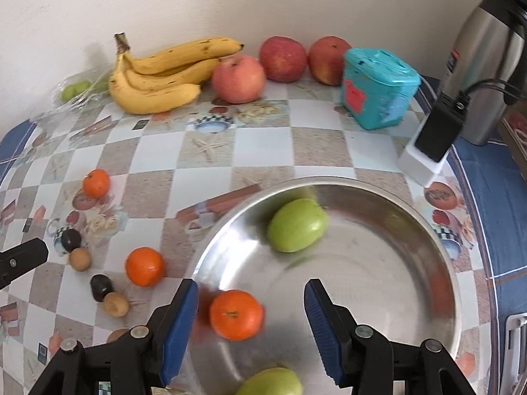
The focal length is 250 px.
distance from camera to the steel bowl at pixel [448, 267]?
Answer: 157 millimeters.
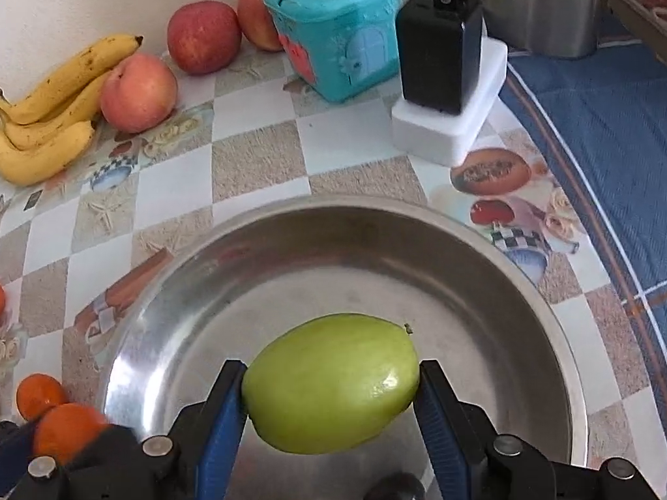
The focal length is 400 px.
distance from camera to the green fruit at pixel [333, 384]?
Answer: 99 millimeters.
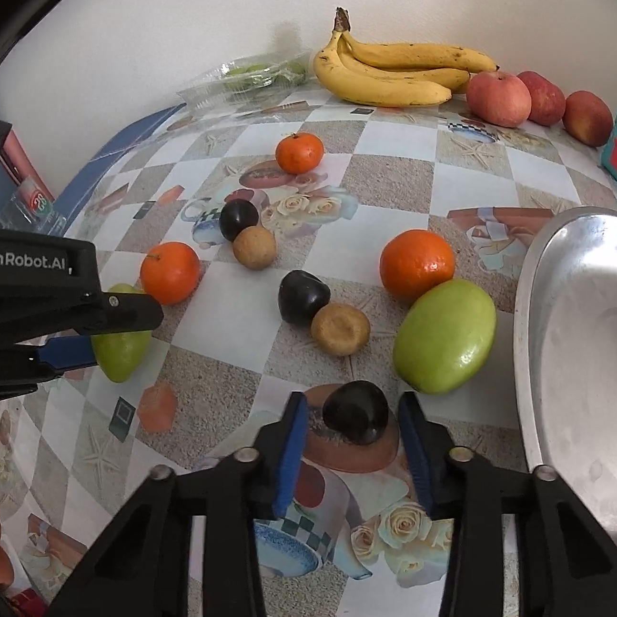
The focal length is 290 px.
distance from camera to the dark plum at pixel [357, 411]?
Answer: 109 millimeters.
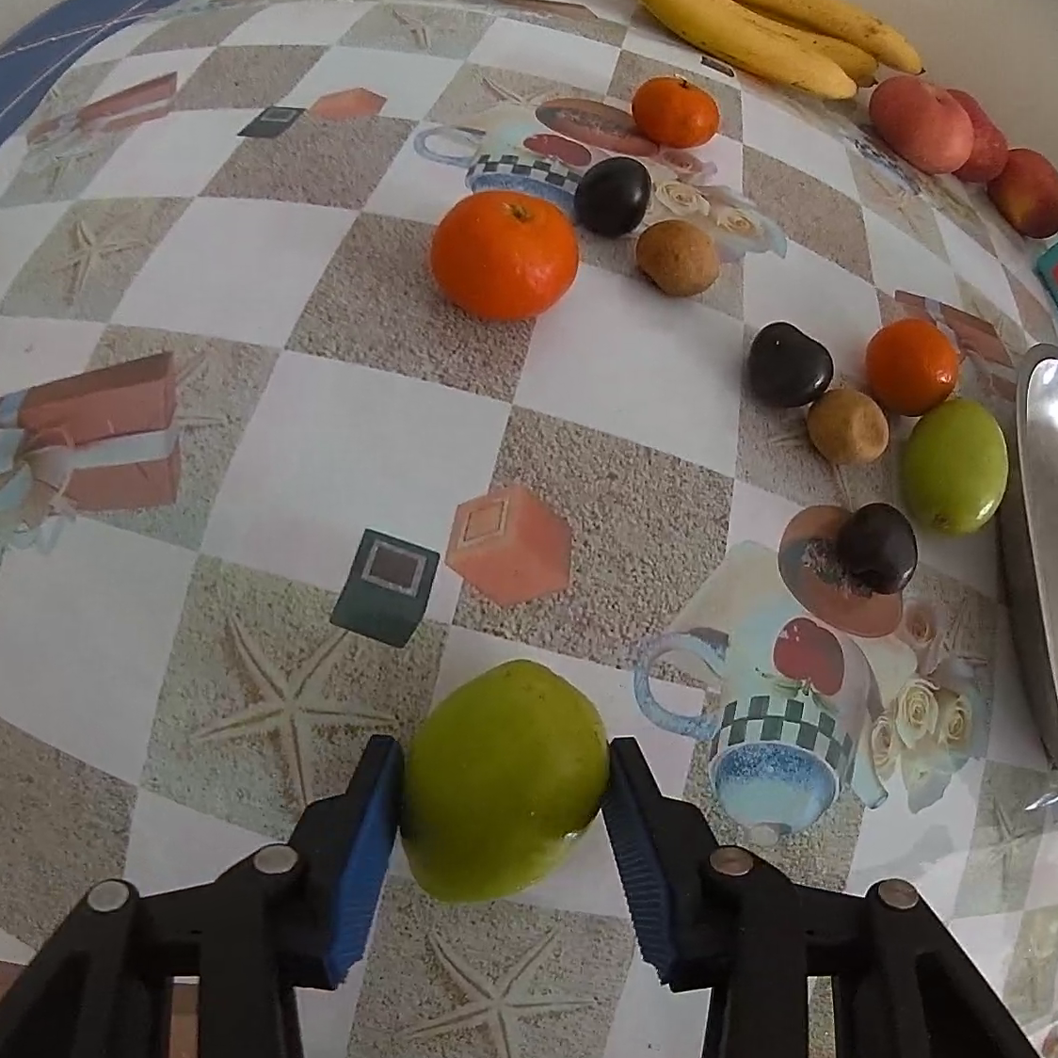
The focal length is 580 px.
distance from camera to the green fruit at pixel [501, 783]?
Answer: 96 millimeters.
